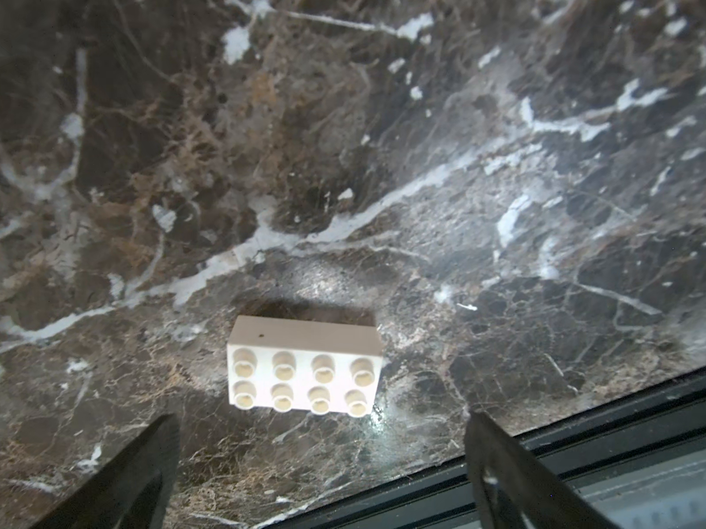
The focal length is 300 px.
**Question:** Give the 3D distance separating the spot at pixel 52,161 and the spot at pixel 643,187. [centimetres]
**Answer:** about 21.9 cm

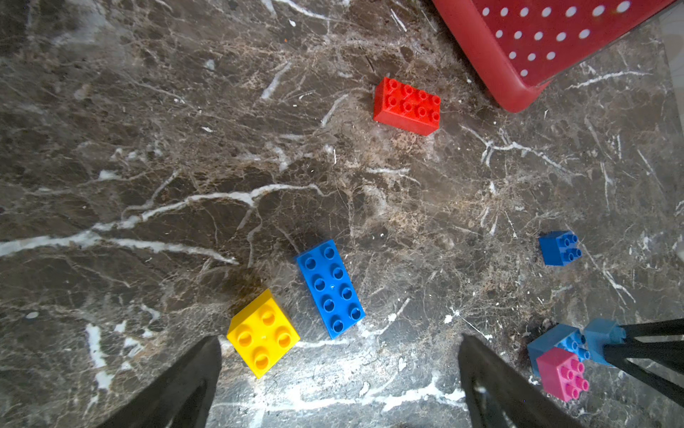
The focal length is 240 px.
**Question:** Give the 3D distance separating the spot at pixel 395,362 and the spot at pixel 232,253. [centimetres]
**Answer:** about 16.6 cm

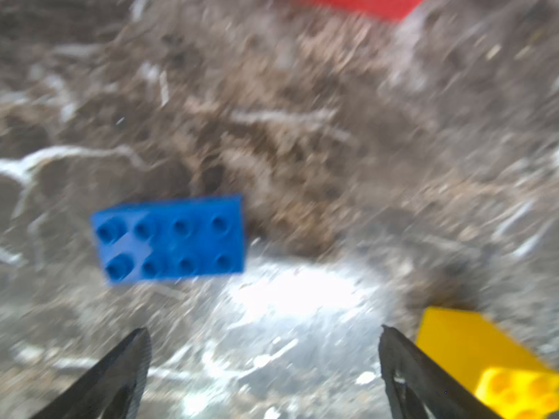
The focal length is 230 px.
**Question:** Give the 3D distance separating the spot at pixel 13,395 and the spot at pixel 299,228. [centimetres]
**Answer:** about 20.2 cm

